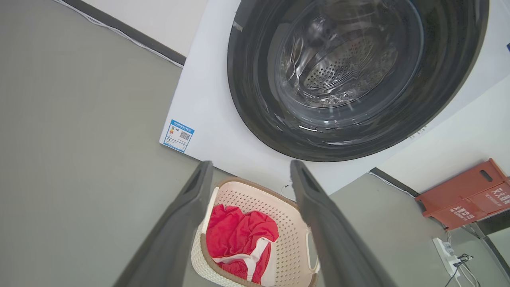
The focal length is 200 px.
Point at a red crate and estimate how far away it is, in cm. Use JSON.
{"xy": [463, 205], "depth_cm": 104.7}
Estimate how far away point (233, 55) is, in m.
0.385
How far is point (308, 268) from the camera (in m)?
0.467
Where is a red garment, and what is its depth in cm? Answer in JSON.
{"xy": [236, 229], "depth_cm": 52.4}
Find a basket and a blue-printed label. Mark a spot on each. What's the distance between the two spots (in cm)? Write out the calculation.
Basket: at (238, 192), depth ~ 54.2 cm
Blue-printed label: at (179, 132), depth ~ 57.2 cm
Gap across the image ~ 24.0 cm
Depth gap = 57.2 - 54.2 = 3.0 cm
Total distance = sqrt(gap across the image**2 + depth gap**2) = sqrt(24.0**2 + 3.0**2) = 24.2 cm
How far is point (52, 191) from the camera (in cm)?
42.1
